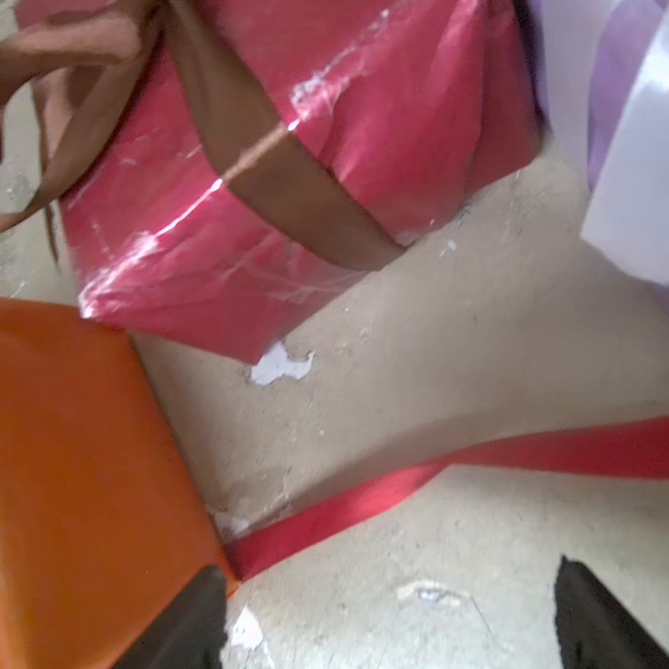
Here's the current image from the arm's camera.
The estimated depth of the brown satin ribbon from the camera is 13 centimeters.
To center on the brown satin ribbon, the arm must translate left.
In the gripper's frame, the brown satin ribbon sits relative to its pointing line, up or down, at 9 centimeters up.
